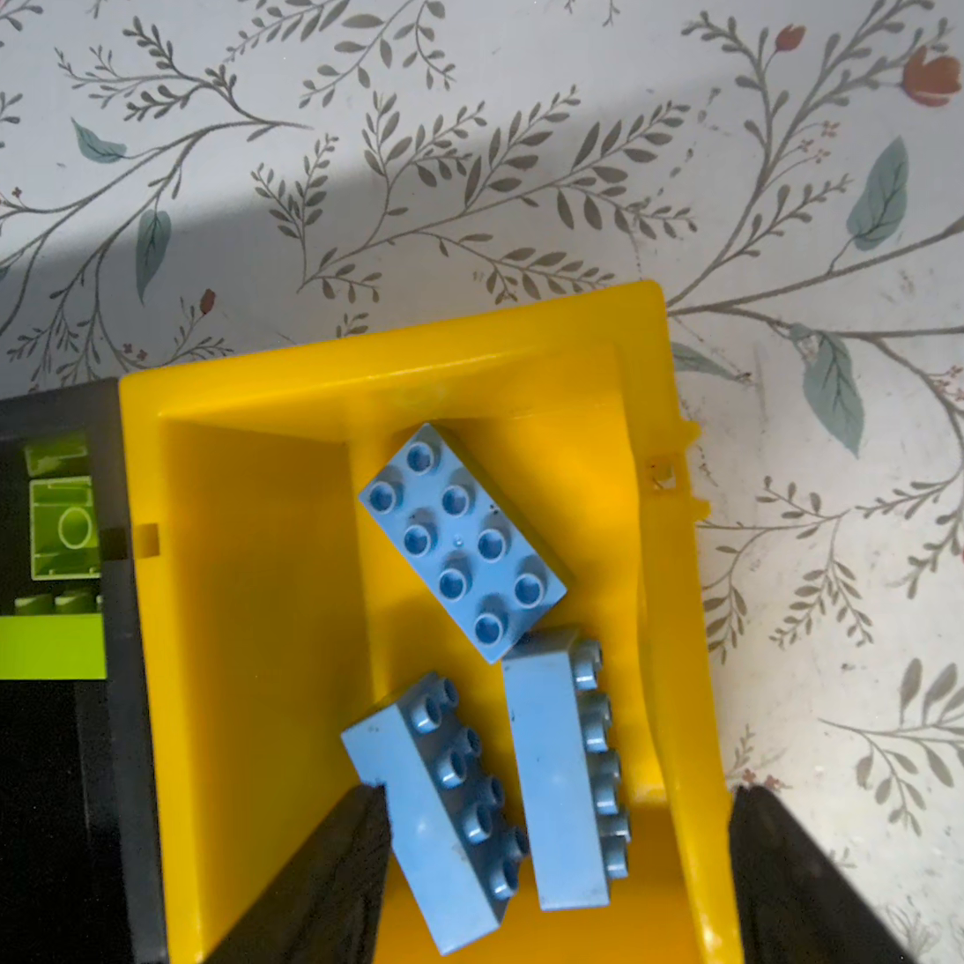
the blue lego at pixel 488,572 how wide
A) 3.2 cm
B) 1.9 cm

A

Give me the longest visible dimension of the blue lego at pixel 488,572.
A) 3.2 cm
B) 12.2 cm
C) 6.2 cm

C

